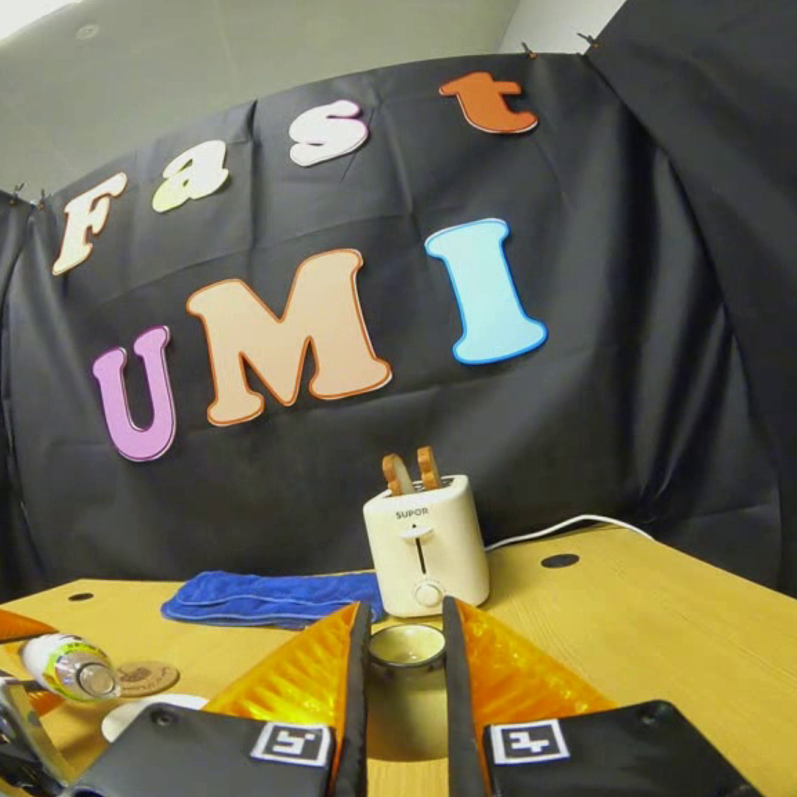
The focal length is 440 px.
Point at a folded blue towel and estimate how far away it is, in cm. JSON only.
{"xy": [268, 596], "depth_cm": 55.7}
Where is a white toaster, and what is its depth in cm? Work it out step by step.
Position in the image: (427, 547)
Endpoints: (373, 559), (480, 535)
Size in pixels = √((480 − 373)² + (559 − 535)²) = 110 px
True size ≈ 13.1 cm
Distance = focal length × true size / size in pixels = 440 × 13.1 / 110 = 52.4 cm
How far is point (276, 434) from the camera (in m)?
0.848
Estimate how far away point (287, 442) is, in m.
0.844
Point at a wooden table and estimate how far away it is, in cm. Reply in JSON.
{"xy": [696, 651], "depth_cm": 25.7}
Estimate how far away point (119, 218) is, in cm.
100.0
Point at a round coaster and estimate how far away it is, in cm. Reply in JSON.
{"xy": [147, 676], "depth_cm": 34.6}
